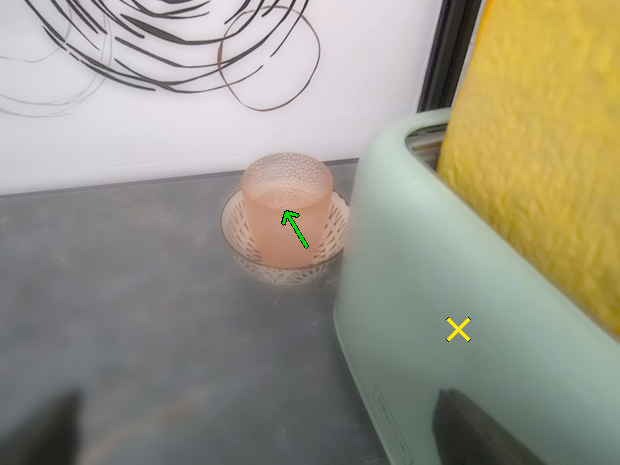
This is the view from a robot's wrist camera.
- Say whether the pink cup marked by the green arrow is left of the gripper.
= Nope.
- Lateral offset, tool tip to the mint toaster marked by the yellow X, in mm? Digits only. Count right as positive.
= 73
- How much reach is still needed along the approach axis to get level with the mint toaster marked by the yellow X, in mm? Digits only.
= 42
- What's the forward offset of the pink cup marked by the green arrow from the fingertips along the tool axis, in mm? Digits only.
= 177
